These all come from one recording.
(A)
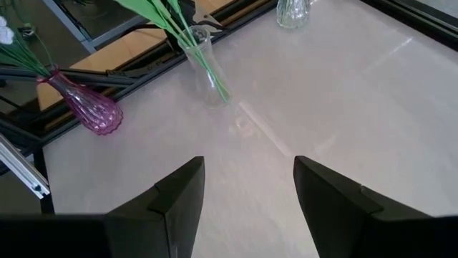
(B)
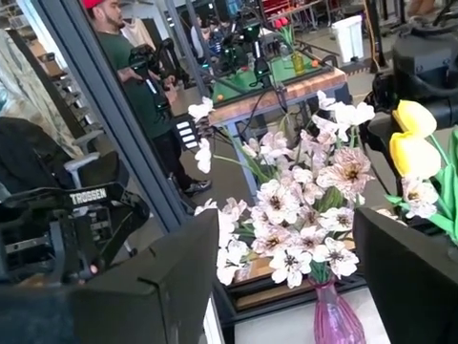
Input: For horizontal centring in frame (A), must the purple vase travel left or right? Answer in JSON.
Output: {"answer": "right"}
